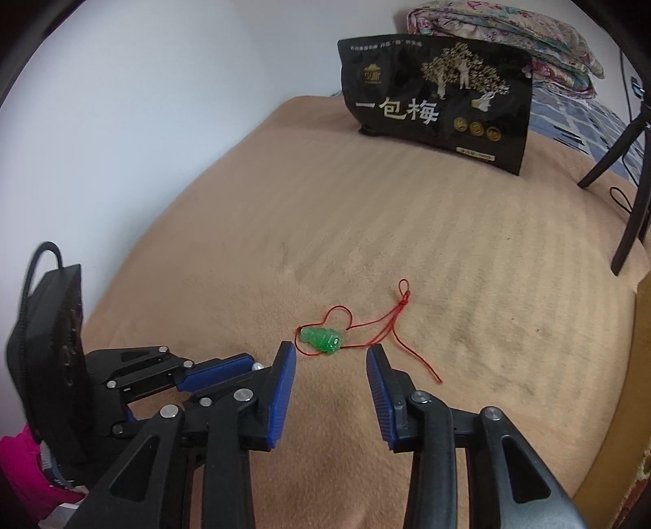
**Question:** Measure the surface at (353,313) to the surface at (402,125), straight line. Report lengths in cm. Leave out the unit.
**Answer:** 24.5

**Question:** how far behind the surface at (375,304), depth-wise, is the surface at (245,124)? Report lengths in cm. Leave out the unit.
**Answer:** 23.7

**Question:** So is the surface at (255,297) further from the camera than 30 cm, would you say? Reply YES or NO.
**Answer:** NO

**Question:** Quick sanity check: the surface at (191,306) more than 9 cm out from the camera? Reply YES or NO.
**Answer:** YES

